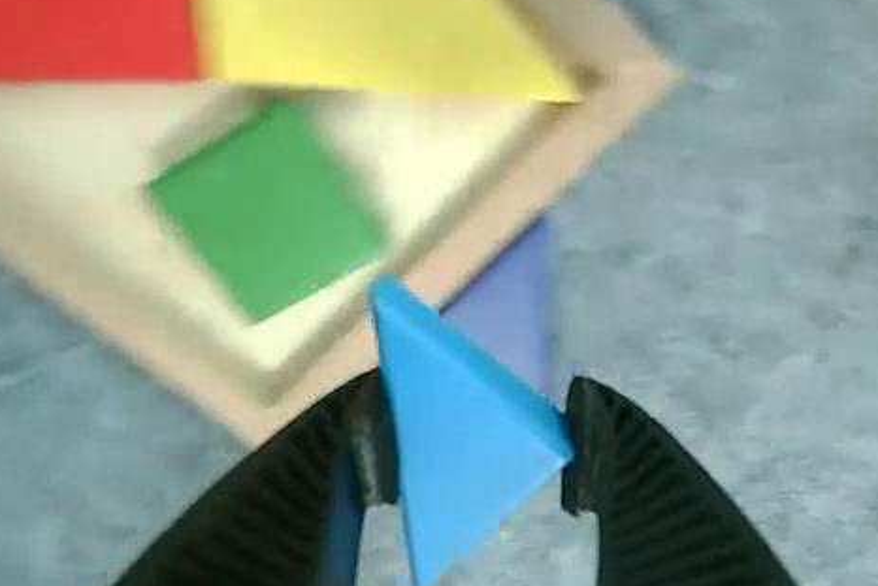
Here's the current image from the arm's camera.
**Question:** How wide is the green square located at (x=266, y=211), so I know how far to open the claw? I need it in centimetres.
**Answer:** 3.5 centimeters

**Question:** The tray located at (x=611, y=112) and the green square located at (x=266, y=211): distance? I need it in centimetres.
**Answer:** 7.0 centimeters

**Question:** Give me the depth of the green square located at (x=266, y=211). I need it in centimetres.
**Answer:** 16.6 centimeters

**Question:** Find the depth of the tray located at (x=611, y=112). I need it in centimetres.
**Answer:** 16.1 centimeters

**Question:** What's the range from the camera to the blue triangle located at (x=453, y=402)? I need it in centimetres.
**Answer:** 11.5 centimeters

